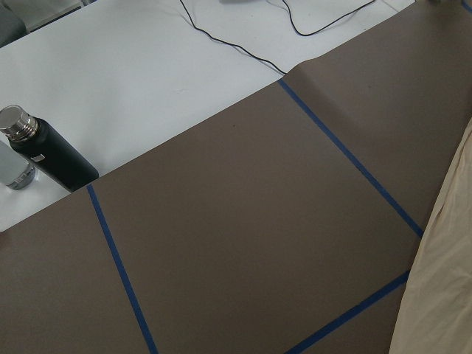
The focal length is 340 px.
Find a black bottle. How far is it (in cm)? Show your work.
Pixel: (33, 138)
Edges: (34, 164), (57, 132)
Size in the image = √((57 − 34)² + (164 − 132)²) = 39 px
True size ≈ 6.5 cm
Distance from the camera = focal length × true size ÷ size in the image = 340 × 6.5 ÷ 39 = 56.7 cm
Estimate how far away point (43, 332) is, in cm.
49.5
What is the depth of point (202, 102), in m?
0.791
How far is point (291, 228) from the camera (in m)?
0.516
